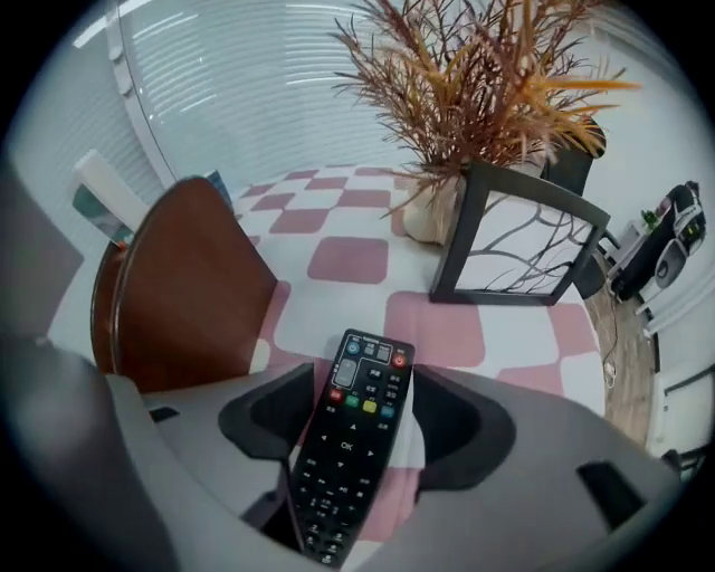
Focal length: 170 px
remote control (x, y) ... (360, 384)
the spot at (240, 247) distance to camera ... 0.117 metres.
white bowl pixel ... No white bowl in this image.
